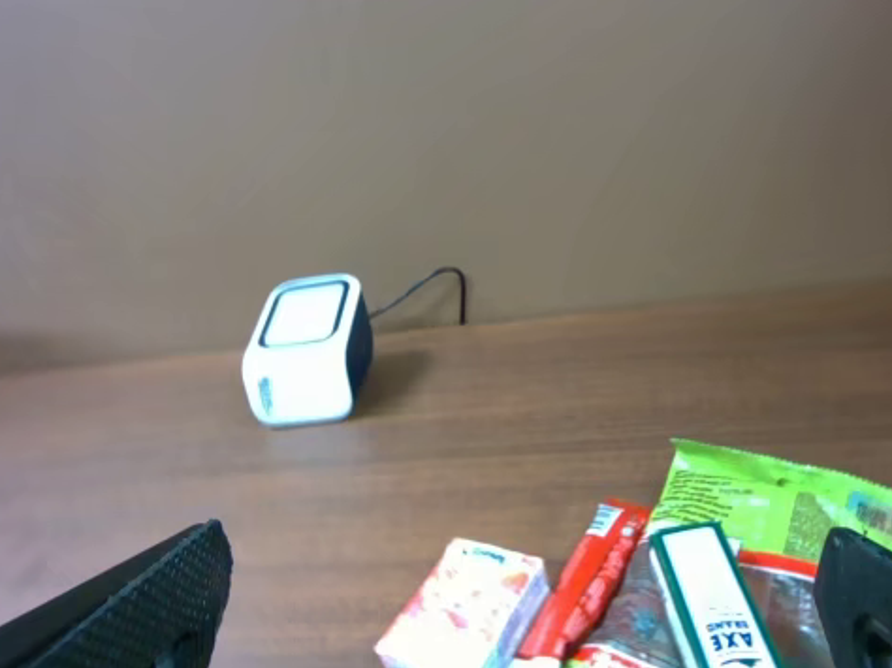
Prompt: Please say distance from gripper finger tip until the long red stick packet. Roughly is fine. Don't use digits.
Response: two hundred twelve millimetres

